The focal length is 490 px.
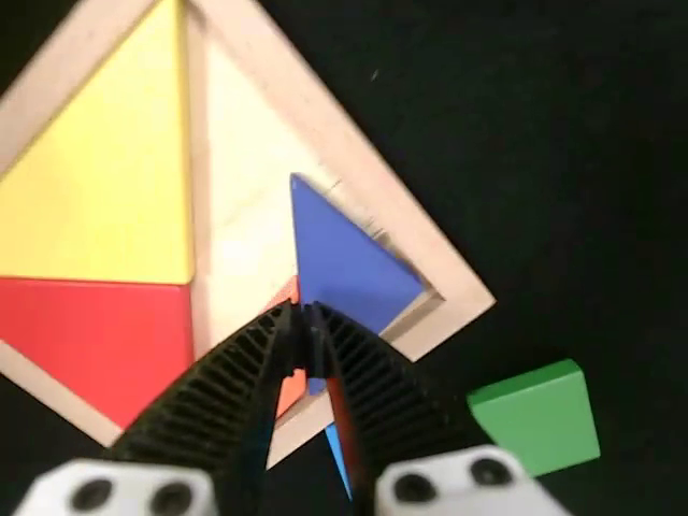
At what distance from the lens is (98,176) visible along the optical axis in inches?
4.92

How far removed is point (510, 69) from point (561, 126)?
0.022m

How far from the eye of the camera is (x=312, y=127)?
5.07 inches

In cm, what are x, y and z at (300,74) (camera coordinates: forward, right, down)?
(12.3, -0.9, -4.4)

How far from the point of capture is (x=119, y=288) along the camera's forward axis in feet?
0.443

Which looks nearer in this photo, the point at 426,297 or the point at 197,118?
the point at 197,118

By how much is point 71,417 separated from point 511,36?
16.7 centimetres

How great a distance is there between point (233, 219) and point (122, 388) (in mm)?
62

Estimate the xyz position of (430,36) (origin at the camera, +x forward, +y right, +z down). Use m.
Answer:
(0.125, 0.024, -0.055)

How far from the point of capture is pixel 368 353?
11.0 cm

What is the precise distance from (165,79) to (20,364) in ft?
0.309

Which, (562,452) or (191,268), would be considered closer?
(191,268)

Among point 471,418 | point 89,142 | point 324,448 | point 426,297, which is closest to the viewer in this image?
point 471,418

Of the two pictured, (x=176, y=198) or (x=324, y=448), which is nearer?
(x=176, y=198)

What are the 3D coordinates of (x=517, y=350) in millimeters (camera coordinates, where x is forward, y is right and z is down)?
(158, 58, 32)

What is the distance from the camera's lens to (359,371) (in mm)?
104

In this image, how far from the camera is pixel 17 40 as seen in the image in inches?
4.65

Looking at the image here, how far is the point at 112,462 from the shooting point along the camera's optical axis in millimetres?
78

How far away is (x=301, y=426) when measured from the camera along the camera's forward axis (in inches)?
6.13

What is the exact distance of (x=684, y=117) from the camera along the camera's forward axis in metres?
0.135

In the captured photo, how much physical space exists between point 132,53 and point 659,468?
21.8 centimetres

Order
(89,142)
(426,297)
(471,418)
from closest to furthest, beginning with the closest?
(471,418) → (89,142) → (426,297)

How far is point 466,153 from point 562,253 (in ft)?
0.144
